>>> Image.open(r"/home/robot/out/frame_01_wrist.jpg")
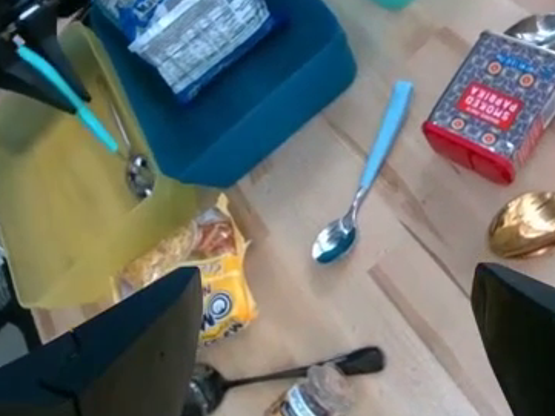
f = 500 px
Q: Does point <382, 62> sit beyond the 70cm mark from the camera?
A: no
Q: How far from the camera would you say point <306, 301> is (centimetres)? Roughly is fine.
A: 39cm
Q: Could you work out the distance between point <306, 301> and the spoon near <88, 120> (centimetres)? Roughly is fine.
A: 24cm
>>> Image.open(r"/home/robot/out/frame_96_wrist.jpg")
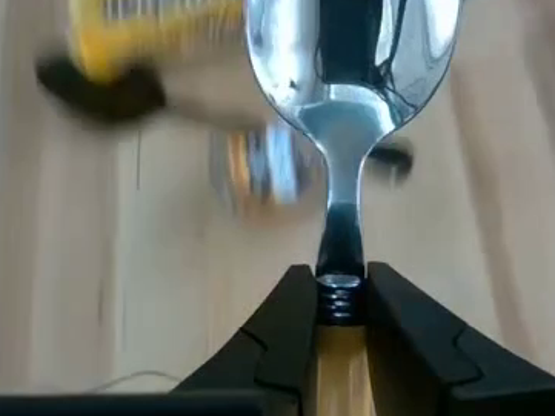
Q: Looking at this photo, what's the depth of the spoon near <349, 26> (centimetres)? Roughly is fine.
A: 10cm
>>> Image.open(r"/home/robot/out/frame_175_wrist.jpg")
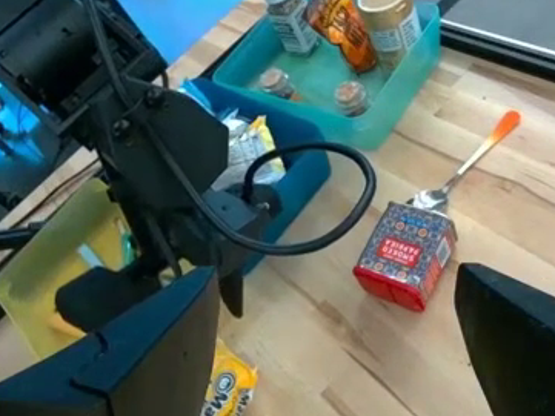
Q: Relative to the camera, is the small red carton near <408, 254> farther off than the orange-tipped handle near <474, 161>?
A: no
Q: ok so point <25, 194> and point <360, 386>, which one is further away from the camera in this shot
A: point <25, 194>
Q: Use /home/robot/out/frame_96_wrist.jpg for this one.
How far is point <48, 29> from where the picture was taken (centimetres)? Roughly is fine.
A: 31cm
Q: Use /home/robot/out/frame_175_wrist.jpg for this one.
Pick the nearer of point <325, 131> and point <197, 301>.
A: point <197, 301>
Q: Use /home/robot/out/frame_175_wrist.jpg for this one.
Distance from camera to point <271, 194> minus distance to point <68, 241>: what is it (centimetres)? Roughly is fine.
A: -25cm
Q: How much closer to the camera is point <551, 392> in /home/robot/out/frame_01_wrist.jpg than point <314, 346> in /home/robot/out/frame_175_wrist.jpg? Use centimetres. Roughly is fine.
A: 39cm
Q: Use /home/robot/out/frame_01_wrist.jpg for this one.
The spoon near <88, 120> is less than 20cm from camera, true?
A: no
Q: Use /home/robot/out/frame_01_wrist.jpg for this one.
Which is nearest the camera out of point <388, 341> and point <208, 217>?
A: point <388, 341>
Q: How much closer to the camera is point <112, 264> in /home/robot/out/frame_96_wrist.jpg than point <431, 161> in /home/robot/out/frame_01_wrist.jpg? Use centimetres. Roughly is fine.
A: 12cm
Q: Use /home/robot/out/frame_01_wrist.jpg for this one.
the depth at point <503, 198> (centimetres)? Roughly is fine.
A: 34cm
